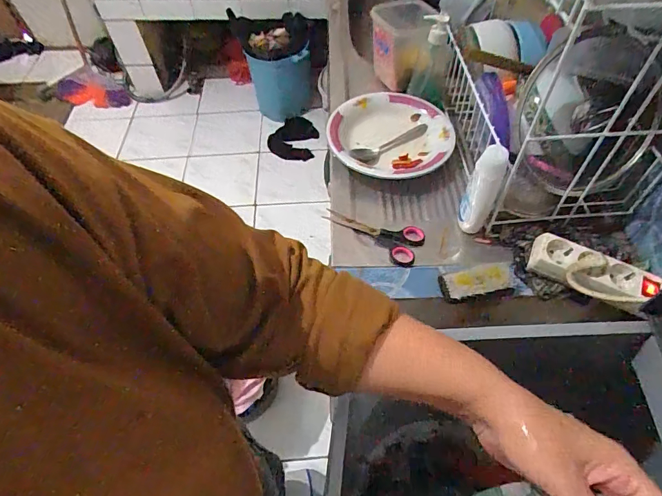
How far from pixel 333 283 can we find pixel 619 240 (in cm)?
51.4

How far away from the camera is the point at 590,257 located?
501 millimetres

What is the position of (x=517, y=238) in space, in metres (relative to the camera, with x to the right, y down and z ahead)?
(0.275, -0.014, 0.583)

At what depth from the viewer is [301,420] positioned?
119.8cm

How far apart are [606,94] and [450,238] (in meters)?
0.27

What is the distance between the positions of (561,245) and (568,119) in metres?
0.17

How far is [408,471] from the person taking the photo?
0.51 meters

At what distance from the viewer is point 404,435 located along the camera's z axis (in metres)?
0.53

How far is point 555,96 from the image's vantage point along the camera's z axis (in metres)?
0.53

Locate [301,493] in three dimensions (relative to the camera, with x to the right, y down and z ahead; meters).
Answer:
(-0.073, 0.625, 1.057)

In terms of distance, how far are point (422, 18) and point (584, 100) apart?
0.30 m

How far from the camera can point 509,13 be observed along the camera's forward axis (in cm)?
70.2

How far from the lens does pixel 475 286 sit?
0.52m

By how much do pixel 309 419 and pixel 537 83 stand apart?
103.5 centimetres

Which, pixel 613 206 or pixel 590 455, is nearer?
pixel 590 455

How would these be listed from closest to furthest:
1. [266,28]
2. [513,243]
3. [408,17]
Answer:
[513,243]
[408,17]
[266,28]

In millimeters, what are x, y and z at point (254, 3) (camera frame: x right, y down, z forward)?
(-311, -1008, 1723)

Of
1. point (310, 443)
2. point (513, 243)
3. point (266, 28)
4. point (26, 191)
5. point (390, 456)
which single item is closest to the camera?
point (26, 191)

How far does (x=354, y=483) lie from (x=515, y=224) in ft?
1.37

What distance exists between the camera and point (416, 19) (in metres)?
0.68

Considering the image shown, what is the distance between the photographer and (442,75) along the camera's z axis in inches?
30.39

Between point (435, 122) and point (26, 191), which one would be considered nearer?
point (26, 191)

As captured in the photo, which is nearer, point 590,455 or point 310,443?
point 590,455
